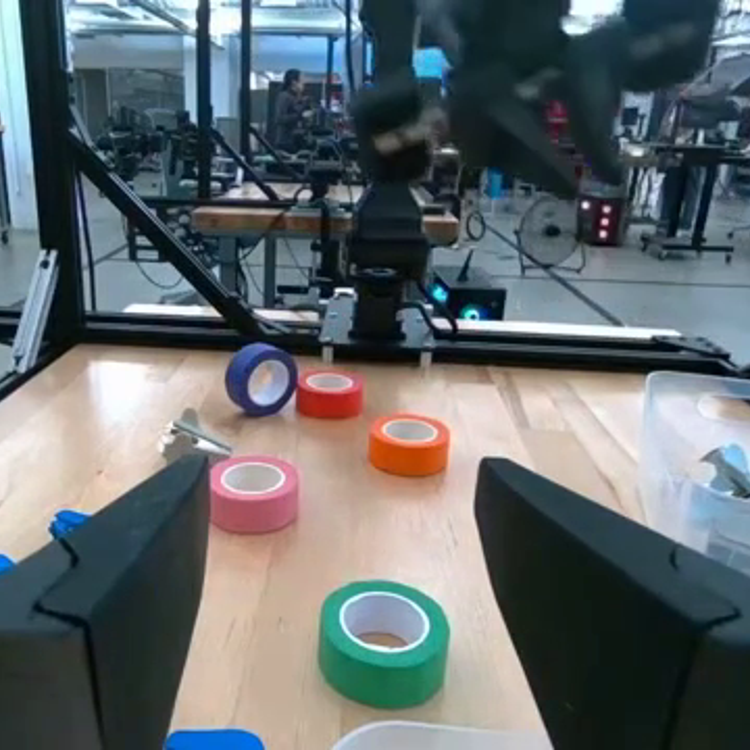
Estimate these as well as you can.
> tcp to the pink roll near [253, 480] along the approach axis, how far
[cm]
30.9
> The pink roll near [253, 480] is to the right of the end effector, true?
No.
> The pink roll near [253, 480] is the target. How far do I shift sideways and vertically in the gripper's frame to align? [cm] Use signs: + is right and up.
-3.7, -17.1
